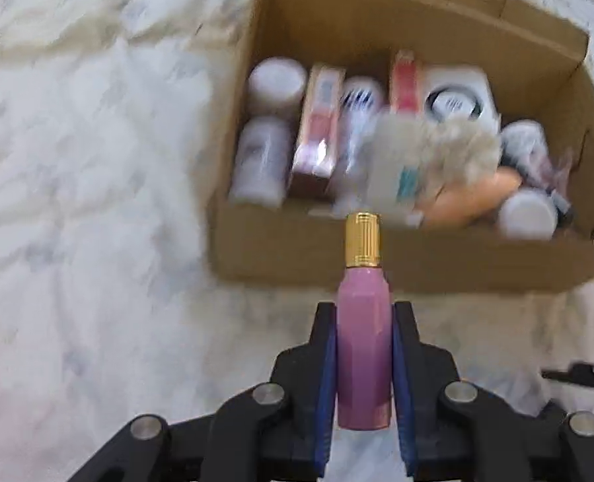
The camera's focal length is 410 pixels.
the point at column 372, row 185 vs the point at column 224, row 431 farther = the point at column 372, row 185
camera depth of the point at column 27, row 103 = 25.9 cm
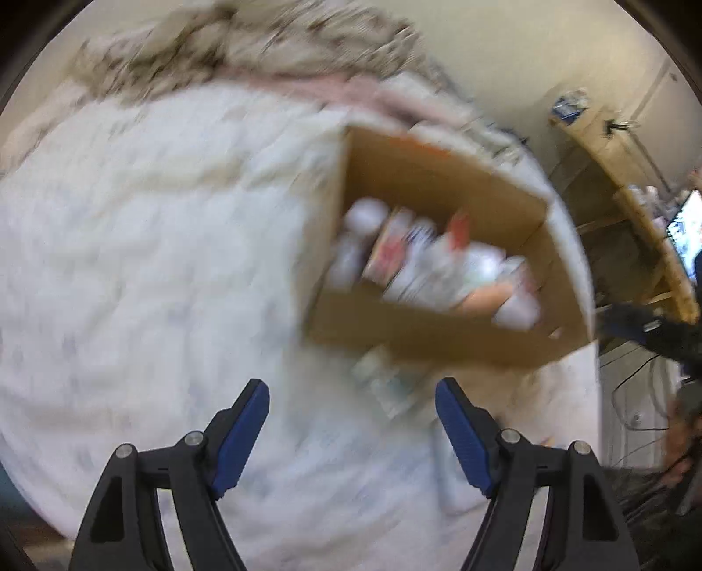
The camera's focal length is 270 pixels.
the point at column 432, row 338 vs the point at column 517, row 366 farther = the point at column 517, row 366
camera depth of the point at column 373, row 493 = 18.2 cm
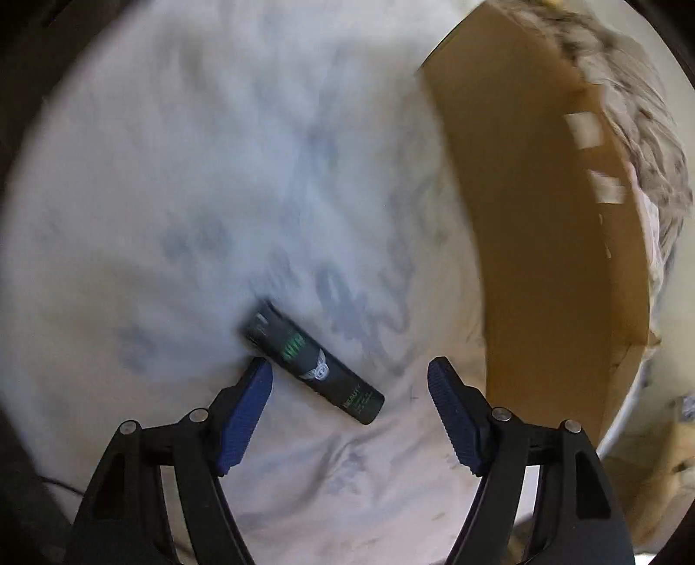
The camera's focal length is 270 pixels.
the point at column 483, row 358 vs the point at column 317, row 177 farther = the point at column 483, row 358
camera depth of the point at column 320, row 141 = 13.7 cm
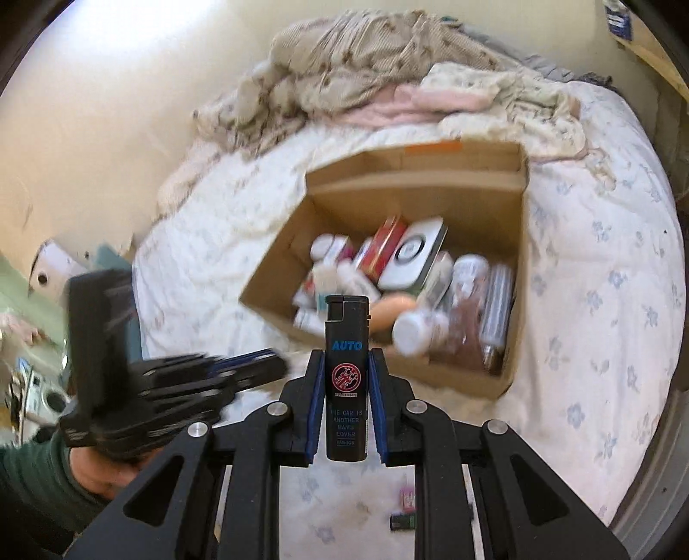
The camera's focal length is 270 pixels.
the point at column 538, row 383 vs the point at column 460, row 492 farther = the point at column 538, row 383
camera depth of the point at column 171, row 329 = 47.1 cm
